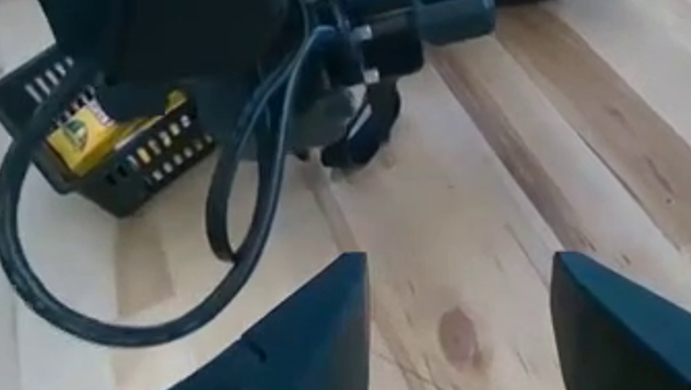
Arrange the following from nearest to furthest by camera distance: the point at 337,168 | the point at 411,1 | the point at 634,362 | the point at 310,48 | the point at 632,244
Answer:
the point at 634,362, the point at 310,48, the point at 411,1, the point at 632,244, the point at 337,168

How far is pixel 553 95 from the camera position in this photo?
0.369 m

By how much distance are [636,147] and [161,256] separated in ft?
0.847

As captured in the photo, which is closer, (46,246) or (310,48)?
(310,48)

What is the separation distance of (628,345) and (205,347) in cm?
28.1

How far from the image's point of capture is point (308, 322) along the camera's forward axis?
0.079 metres

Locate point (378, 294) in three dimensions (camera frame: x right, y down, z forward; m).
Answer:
(0.017, 0.047, 0.325)

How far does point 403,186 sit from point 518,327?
9.9 centimetres

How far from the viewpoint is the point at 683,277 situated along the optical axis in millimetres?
292

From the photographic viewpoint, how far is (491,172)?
34.9cm

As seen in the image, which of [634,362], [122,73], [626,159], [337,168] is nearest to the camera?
[634,362]

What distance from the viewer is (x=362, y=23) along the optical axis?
11.57 inches

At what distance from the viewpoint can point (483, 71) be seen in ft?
1.289

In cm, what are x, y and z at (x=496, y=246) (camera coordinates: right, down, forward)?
(7.4, 2.5, 32.4)

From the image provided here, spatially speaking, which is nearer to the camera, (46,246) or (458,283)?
(458,283)

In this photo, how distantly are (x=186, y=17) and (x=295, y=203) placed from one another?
192mm

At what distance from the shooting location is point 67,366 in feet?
1.131

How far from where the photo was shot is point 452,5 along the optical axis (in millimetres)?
272

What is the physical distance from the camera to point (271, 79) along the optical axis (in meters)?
0.231

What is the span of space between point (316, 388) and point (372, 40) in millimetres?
242

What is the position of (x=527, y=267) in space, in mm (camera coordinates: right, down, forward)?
(87, 34, 314)

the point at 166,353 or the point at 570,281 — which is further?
the point at 166,353

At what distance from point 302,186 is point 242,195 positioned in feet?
0.112
